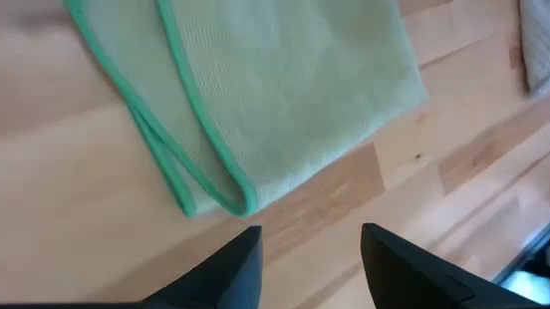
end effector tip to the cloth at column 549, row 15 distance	17 inches
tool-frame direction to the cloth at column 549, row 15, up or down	up
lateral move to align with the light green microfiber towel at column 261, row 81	left by 1 inch
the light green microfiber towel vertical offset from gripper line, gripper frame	up by 2 inches
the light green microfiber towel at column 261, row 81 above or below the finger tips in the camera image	above
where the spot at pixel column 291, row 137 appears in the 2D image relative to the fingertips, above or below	above
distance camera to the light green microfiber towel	8 inches
